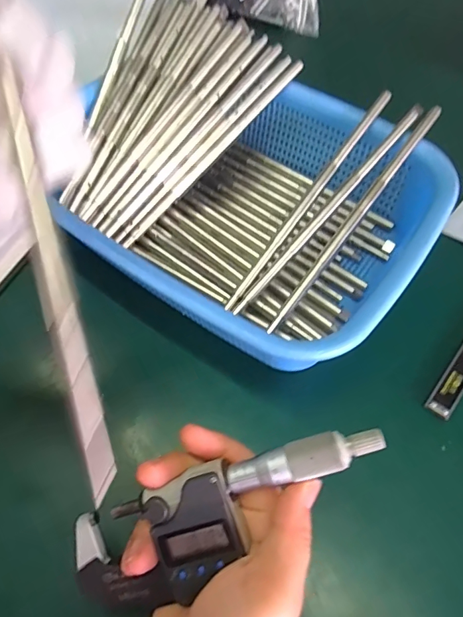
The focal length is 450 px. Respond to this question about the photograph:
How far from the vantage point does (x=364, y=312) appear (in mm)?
261

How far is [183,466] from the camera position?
0.23m

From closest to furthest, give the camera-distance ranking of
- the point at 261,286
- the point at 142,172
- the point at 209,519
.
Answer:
1. the point at 209,519
2. the point at 261,286
3. the point at 142,172

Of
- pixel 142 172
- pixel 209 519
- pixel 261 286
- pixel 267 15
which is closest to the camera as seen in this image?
pixel 209 519

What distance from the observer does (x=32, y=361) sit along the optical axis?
344 millimetres

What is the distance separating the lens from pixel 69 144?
0.20 metres

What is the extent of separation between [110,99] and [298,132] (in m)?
0.16

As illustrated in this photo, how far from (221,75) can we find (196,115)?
0.04m

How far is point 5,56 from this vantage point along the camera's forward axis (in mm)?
163

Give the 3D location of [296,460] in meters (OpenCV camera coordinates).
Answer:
(0.030, 0.072, 0.210)

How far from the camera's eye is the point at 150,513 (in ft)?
0.70

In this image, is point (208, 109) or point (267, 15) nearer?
point (208, 109)

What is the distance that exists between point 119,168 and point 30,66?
0.580 ft

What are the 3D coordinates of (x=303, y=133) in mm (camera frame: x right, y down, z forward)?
(61, -149, 382)

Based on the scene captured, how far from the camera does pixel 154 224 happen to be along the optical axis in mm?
351

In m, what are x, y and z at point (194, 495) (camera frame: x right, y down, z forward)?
(-0.017, 0.088, 0.210)

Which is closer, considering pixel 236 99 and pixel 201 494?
pixel 201 494

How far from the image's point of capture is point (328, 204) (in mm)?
313

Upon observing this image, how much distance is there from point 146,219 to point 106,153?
0.198ft

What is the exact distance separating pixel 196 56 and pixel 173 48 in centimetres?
1.9

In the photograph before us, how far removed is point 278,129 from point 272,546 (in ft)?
1.07

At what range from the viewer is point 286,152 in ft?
1.32
